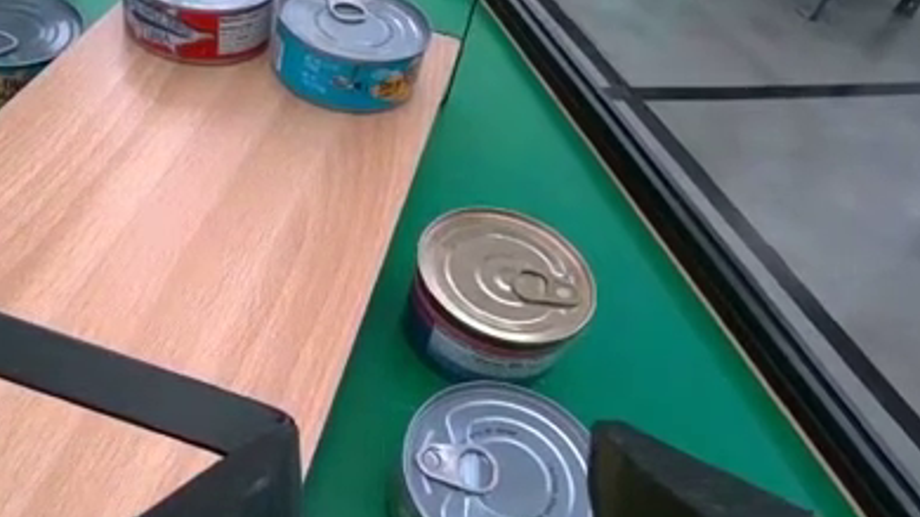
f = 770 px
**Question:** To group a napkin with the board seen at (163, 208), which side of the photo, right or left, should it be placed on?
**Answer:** Left

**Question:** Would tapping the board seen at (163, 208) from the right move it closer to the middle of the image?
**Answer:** No

